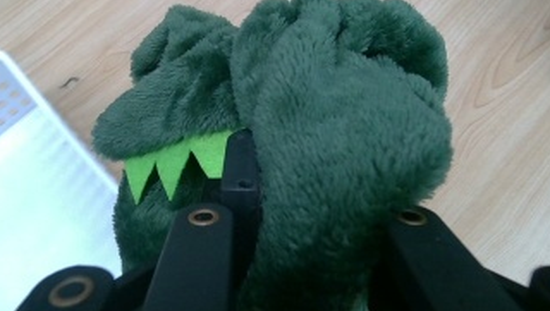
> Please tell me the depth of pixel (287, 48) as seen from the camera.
About 4 inches from the camera.
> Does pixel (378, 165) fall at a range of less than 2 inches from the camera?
No
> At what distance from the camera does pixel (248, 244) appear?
It's about 3 inches away.
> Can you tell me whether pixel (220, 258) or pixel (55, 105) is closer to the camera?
Should be pixel (220, 258).
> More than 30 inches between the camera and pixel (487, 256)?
No
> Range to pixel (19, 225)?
The depth is 12 inches.
